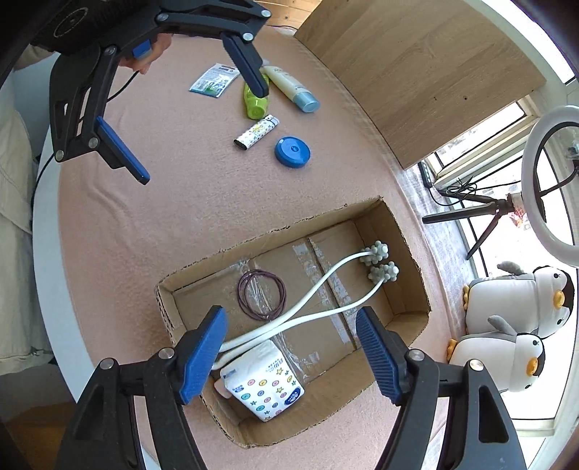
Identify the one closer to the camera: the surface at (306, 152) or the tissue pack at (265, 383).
tissue pack at (265, 383)
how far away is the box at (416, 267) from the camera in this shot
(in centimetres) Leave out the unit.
23.5
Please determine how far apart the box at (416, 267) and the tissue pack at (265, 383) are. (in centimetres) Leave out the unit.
20.7
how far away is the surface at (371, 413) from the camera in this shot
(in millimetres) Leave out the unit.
236
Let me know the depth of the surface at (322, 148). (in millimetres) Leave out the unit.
320
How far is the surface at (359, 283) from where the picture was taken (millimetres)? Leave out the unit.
272
